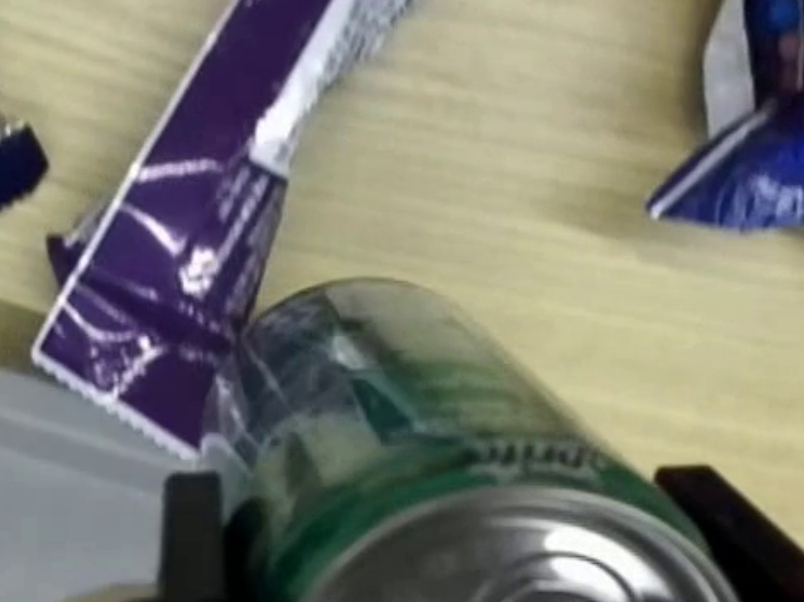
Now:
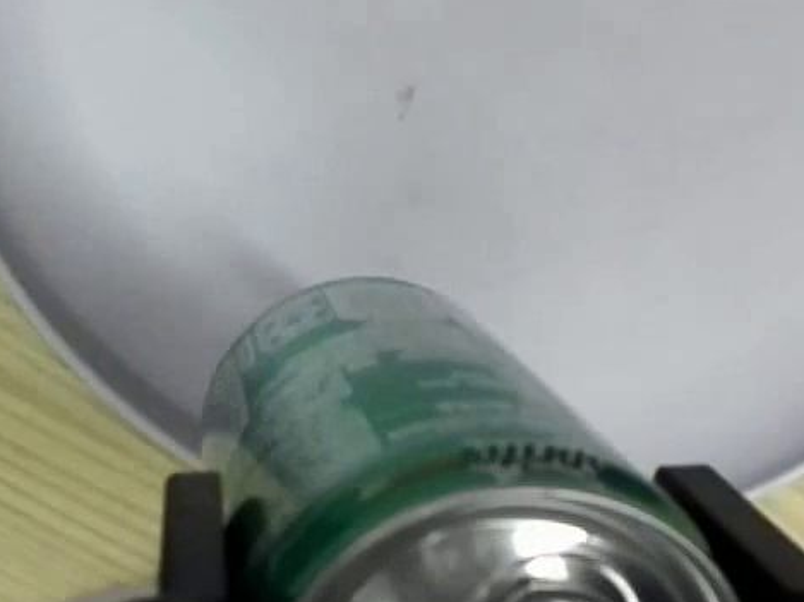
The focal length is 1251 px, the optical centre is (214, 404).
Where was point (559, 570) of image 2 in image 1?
moved
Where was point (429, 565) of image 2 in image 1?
moved
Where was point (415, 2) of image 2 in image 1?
out of view
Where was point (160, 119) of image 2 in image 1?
out of view
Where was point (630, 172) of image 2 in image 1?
out of view
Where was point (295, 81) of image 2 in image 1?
out of view
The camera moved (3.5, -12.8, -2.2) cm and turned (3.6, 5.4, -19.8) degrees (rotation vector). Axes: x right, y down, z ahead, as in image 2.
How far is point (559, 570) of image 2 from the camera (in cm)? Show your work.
Match in image 1: it moved, so can't triangulate
Depth ≈ 13.2 cm
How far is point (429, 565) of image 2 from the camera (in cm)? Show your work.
Match in image 1: it moved, so can't triangulate
Depth ≈ 13.1 cm
